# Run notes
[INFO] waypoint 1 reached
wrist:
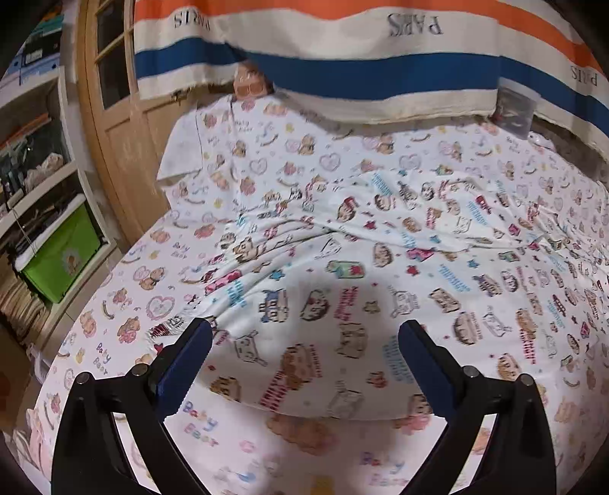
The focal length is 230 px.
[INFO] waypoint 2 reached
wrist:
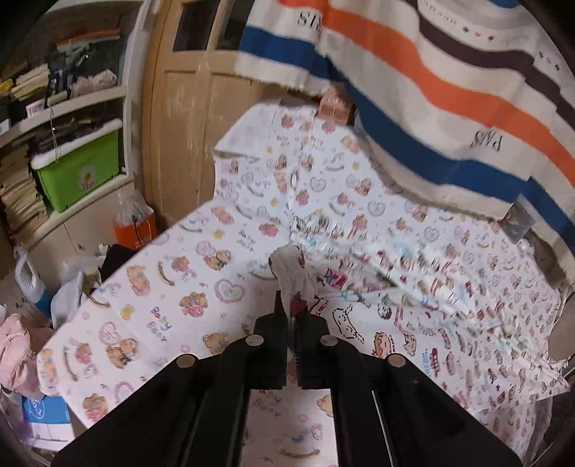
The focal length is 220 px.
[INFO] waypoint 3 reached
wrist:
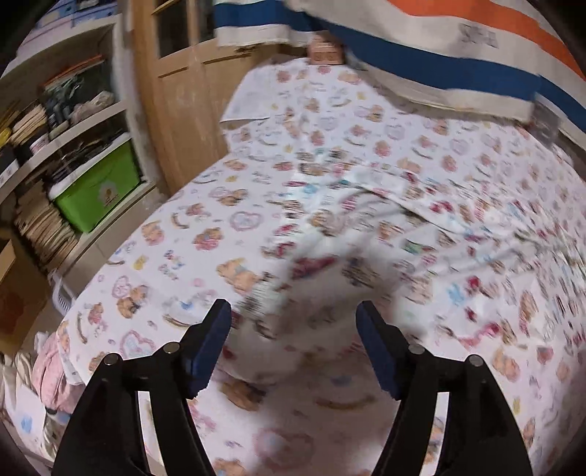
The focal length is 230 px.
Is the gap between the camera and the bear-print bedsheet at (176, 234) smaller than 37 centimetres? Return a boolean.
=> true
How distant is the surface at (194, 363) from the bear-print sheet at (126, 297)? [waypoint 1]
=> 20.3 centimetres
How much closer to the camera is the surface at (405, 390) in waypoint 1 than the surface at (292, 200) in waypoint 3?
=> 12.5 centimetres
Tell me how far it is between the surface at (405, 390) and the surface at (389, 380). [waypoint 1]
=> 1.5 centimetres
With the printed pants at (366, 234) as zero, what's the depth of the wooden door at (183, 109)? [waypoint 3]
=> 54.8 centimetres
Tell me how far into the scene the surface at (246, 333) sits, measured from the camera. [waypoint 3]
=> 15.0 centimetres
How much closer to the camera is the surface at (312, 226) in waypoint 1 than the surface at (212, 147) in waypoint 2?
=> 52.8 centimetres
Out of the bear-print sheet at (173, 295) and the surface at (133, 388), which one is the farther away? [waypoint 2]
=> the bear-print sheet at (173, 295)
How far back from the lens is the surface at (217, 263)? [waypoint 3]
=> 19.5 centimetres
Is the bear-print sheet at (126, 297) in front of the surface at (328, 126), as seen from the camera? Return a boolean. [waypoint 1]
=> true
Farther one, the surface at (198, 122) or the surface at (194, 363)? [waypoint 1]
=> the surface at (198, 122)
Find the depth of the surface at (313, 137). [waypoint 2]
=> 42.7 centimetres
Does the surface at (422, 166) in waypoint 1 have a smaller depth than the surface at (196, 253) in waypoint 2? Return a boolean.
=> false
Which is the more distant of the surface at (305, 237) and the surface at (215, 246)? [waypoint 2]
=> the surface at (305, 237)
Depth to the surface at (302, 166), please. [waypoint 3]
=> 31.3 centimetres
